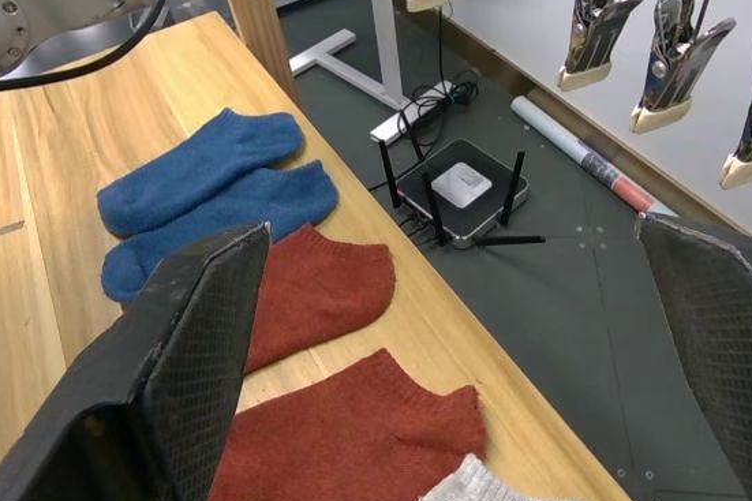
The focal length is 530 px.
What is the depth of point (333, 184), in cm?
43.4
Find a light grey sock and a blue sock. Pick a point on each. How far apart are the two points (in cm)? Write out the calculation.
Light grey sock: at (472, 486), depth: about 27.5 cm
Blue sock: at (234, 145), depth: about 46.7 cm
Offset in the image plane: about 26.7 cm
Depth offset = 46.7 - 27.5 = 19.2 cm
Total distance = sqrt(offset in the image plane^2 + depth offset^2) = sqrt(26.7^2 + 19.2^2) = 32.9 cm
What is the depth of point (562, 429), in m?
0.299
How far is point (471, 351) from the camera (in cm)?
33.5
